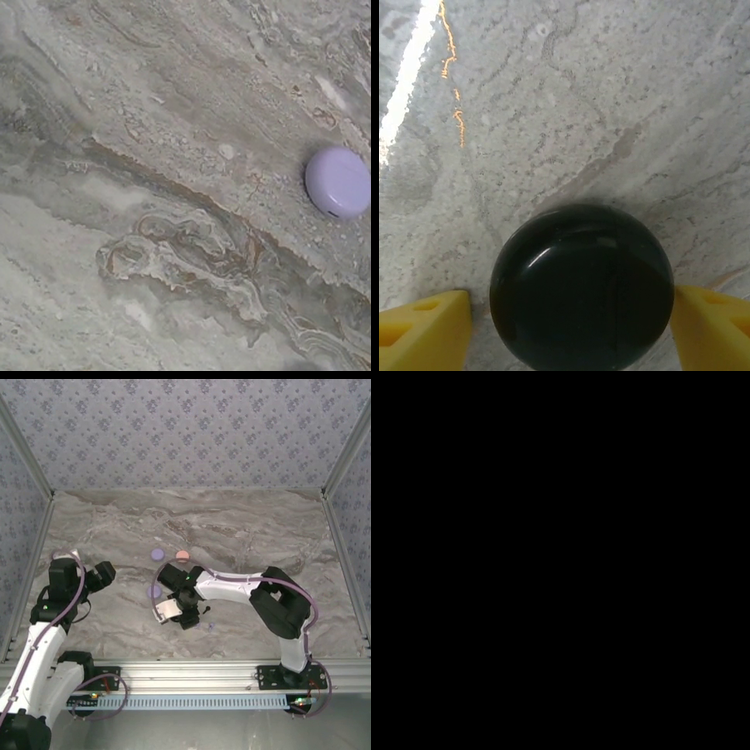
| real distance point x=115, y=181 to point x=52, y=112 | 50 mm. |
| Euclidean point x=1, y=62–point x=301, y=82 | 206 mm. |
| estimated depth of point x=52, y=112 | 261 mm. |
